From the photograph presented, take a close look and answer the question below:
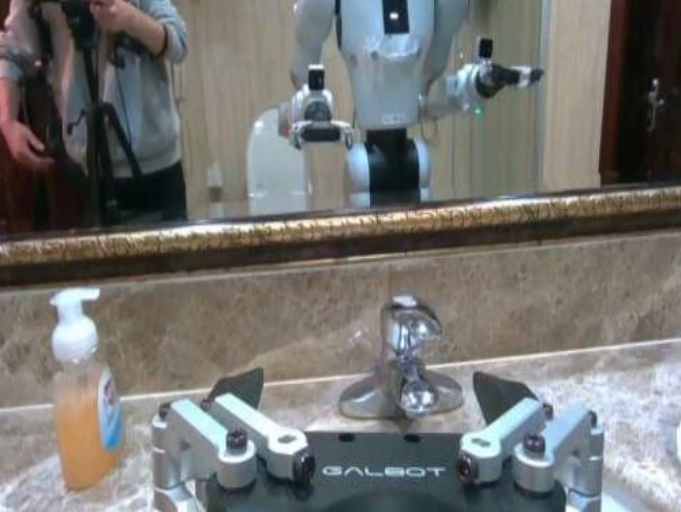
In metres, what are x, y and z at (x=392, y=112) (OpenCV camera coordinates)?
(0.092, -0.193, 0.792)

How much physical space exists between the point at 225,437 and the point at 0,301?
435 millimetres

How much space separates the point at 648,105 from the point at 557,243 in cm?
125.4

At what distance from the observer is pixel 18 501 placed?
1.306ft

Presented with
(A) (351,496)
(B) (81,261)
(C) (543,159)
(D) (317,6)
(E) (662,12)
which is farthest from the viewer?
(C) (543,159)

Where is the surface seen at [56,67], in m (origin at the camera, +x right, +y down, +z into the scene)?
(-0.656, -0.327, 1.027)

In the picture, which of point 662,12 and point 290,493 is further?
point 662,12

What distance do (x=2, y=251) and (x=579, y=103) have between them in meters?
1.793

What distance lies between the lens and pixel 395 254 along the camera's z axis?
16.75 inches

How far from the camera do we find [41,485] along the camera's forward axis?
408 mm

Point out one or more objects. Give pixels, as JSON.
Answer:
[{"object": "chrome tap", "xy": [401, 361]}]

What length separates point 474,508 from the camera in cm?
10.1

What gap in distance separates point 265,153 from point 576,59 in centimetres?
122.5

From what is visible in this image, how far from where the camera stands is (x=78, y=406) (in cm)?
39.1

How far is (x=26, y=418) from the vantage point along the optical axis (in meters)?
0.471

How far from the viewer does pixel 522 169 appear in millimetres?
2099

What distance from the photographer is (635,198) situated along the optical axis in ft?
1.435

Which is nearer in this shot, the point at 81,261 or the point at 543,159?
the point at 81,261
